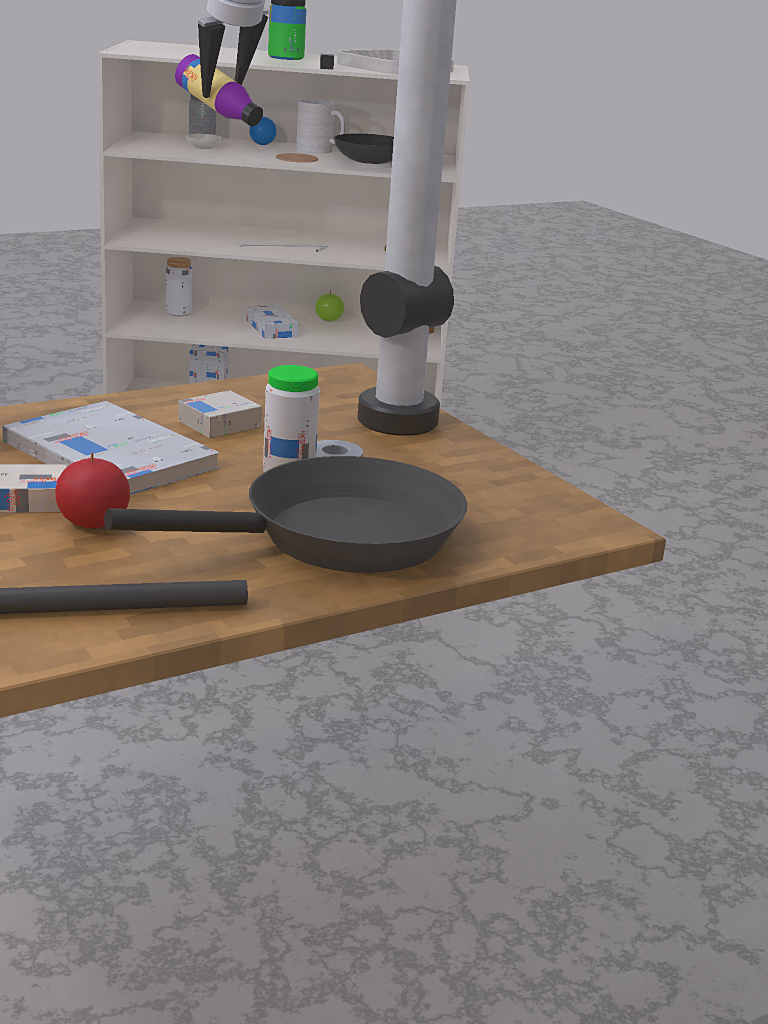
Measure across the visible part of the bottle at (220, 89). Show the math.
Actual size ≈ 4.9 cm
Opposite edges: (209, 106), (229, 77)
Apparent size = √((229 − 209)² + (106 − 77)²) = 35 px
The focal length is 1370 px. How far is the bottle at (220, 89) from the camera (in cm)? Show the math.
Distance from the camera = focal length × actual size / apparent size = 1370 × 4.9 / 35 = 191.8 cm
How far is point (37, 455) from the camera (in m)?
1.648
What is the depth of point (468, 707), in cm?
267.4
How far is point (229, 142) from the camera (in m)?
3.341
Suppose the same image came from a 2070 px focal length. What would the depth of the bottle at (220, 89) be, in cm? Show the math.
Distance from the camera = focal length × actual size / apparent size = 2070 × 4.9 / 35 = 289.8 cm
